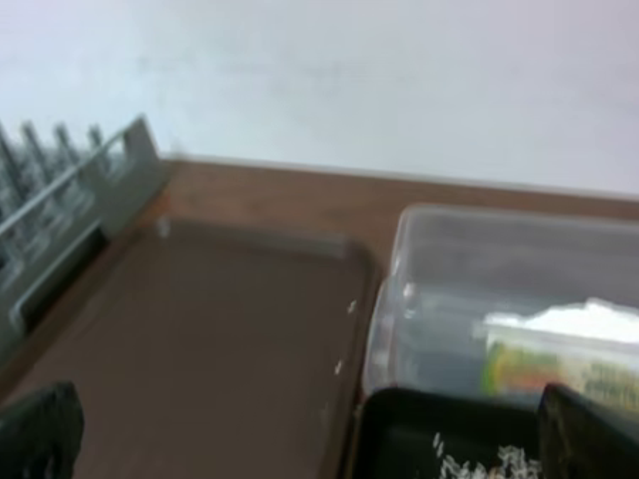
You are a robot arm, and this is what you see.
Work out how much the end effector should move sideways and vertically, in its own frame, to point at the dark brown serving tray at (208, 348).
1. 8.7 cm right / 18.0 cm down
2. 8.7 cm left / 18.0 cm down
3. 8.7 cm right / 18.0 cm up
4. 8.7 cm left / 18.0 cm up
2
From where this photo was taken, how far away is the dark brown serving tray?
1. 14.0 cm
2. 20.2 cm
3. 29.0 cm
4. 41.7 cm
4
